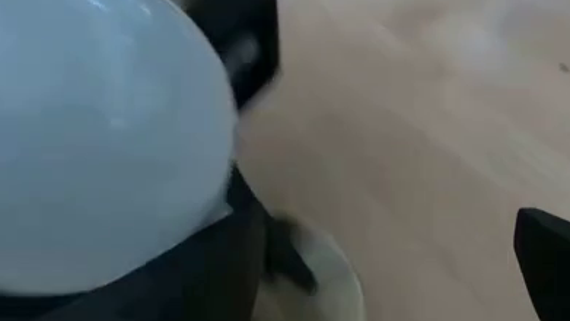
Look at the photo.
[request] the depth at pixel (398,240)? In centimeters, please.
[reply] 21.1 centimeters
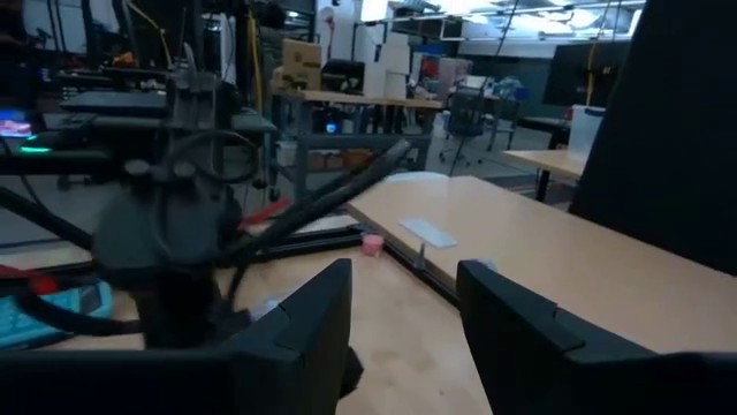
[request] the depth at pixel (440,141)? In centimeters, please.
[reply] 448.5 centimeters
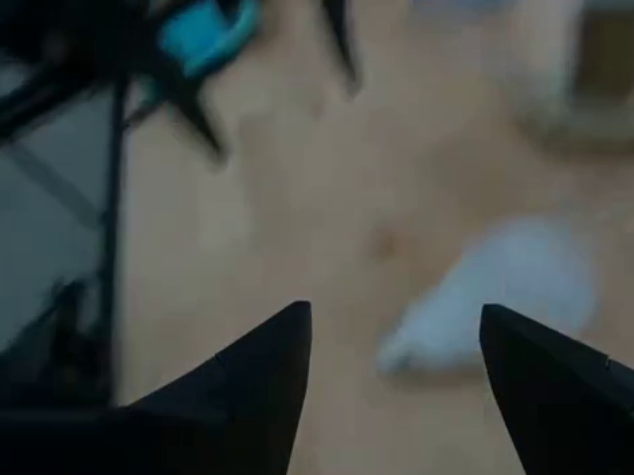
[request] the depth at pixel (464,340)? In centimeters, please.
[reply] 20.4 centimeters
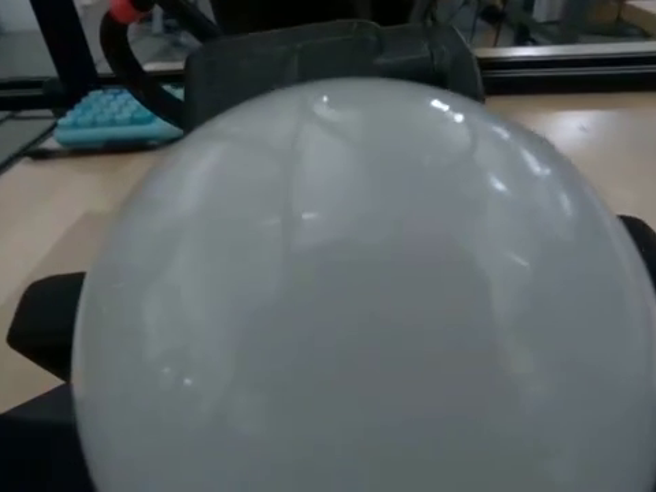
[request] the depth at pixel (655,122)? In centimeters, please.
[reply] 41.7 centimeters
